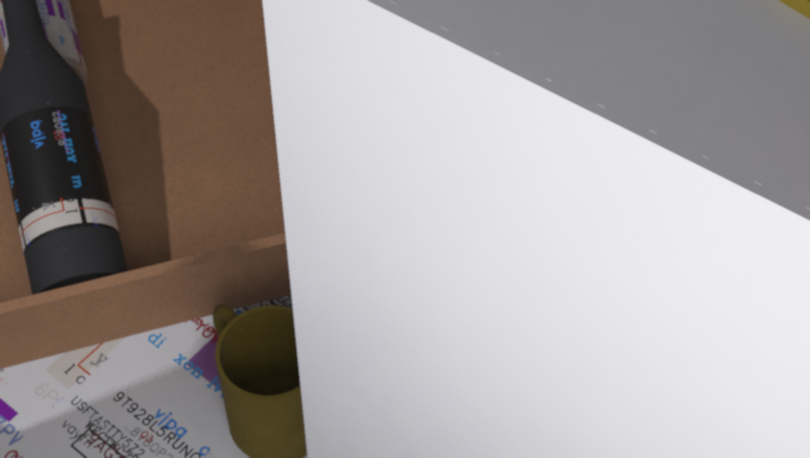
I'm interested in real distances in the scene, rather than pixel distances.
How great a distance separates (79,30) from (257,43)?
0.170 m

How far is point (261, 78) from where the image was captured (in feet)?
4.088

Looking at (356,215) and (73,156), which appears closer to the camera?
(356,215)

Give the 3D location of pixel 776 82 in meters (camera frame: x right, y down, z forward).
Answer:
(0.112, -0.044, 0.409)

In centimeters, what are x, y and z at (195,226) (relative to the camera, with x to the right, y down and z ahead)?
(-17.8, -0.2, 114.8)

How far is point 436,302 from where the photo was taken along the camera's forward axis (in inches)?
21.17

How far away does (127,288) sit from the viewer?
1.035 meters

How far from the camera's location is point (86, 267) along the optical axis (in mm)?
1033

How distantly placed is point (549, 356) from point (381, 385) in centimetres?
12.9

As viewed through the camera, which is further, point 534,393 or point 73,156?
point 73,156

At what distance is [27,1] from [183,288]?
0.299 metres

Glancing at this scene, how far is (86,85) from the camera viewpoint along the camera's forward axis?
1.238 meters

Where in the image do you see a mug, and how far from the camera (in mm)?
(265, 371), 1055 mm

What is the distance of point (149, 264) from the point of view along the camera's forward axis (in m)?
1.124

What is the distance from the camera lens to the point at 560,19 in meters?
0.423

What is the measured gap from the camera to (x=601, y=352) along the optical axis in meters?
0.492

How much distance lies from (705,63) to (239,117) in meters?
0.842

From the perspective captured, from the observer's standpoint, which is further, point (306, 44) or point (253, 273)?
point (253, 273)
